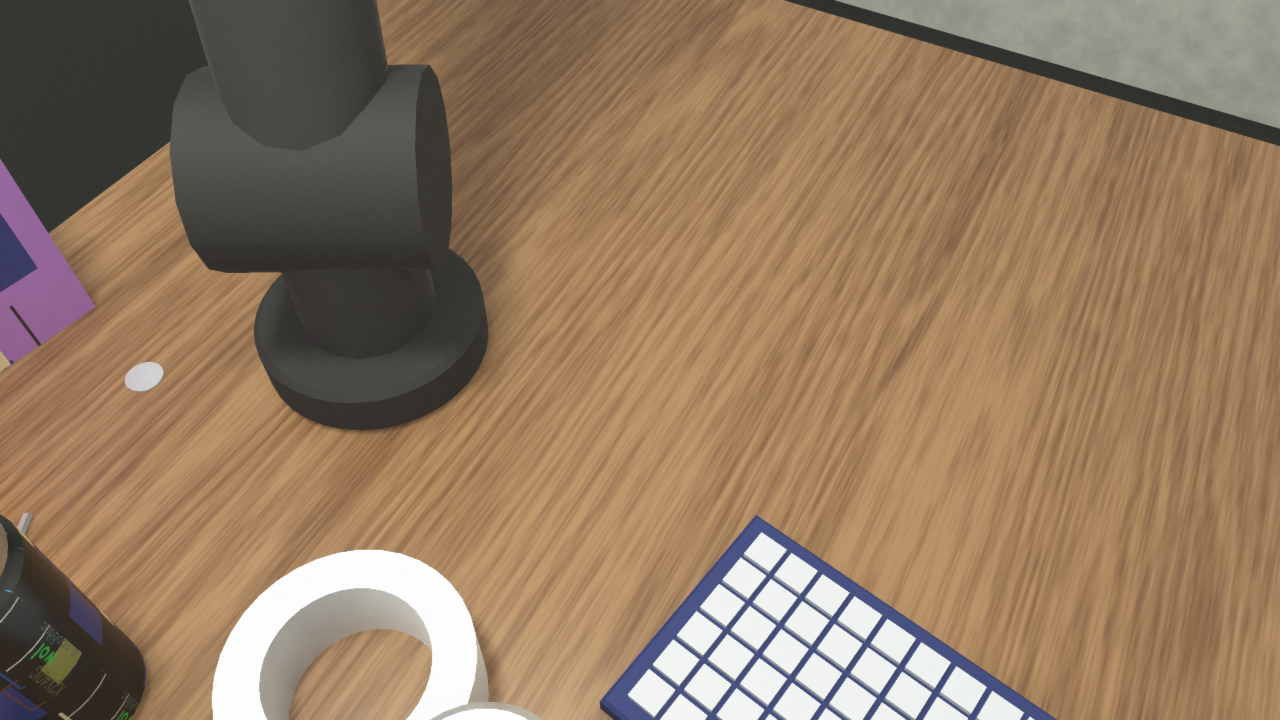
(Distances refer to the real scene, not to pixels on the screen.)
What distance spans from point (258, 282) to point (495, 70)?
27.3 centimetres

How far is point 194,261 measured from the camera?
653mm

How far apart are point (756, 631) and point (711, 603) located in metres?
0.03

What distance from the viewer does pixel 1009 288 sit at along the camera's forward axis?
2.119 ft

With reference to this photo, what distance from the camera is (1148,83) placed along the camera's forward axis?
7.182 ft

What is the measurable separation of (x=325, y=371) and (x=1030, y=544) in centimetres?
40.4

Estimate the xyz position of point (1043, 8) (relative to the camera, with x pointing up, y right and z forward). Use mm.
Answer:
(793, 911, 2185)

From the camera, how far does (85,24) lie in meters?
2.32

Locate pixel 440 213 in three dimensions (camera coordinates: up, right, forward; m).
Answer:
(0.078, -0.106, 0.513)

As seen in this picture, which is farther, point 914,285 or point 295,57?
point 914,285

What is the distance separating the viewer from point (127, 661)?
0.45 m

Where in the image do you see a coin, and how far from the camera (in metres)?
(144, 377), 0.589 metres

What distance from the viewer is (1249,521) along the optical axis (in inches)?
21.17

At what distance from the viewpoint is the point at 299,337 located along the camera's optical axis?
1.861 ft

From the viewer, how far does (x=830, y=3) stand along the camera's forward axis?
7.904ft

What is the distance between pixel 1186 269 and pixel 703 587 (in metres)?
0.42

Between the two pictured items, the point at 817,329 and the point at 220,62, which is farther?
the point at 817,329

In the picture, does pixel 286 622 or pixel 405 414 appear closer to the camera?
pixel 286 622
